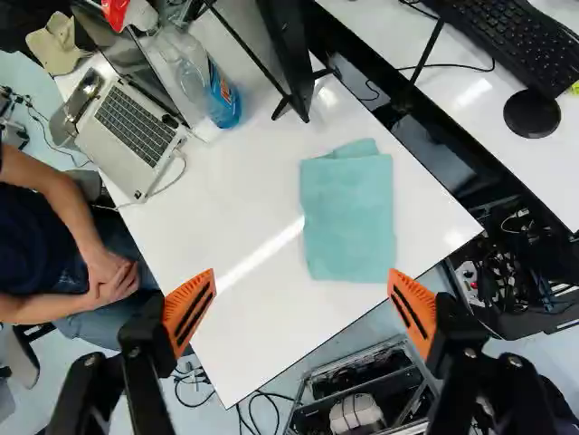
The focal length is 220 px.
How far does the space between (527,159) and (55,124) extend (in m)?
2.070

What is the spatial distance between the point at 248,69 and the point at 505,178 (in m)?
0.577

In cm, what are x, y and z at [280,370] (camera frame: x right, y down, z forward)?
(-3.6, 28.3, 42.4)

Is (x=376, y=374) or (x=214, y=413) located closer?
(x=376, y=374)

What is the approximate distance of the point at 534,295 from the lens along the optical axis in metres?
0.816

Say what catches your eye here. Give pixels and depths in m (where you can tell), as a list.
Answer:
- clear spray bottle (223, 101)
- white table (240, 194): 0.482 m
- green towel (348, 218): 0.403 m
- open silver laptop (137, 131): 0.549 m
- label (219, 83): 0.417 m

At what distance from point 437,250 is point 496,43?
37.3cm

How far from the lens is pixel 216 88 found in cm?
41.0

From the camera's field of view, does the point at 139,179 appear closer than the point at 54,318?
Yes

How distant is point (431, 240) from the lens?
38.5cm

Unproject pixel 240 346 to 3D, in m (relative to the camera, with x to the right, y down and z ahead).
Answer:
(-0.120, 0.250, 0.447)

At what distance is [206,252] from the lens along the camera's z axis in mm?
487

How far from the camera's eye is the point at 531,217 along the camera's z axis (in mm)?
837

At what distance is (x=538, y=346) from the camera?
37.10 inches

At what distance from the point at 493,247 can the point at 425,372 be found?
0.578 metres

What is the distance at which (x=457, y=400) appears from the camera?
0.084 meters

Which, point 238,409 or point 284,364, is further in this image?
point 238,409

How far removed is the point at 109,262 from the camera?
0.652 metres
